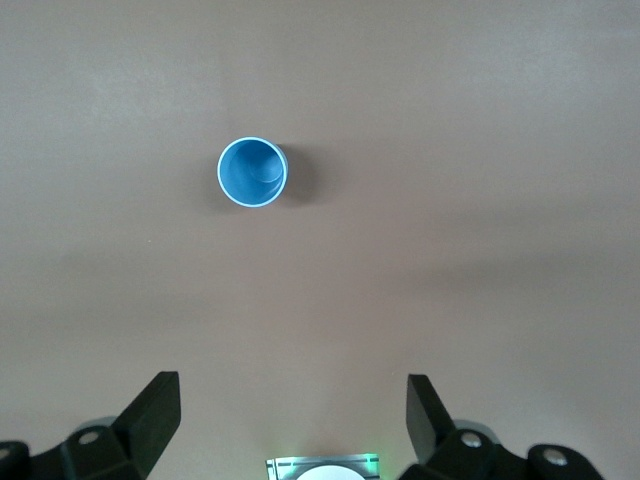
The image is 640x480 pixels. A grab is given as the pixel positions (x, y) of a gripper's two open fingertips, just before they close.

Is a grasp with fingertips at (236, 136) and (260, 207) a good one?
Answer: Yes

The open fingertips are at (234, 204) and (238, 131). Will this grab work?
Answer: Yes

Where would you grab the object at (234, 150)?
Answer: [[239, 135], [273, 204]]

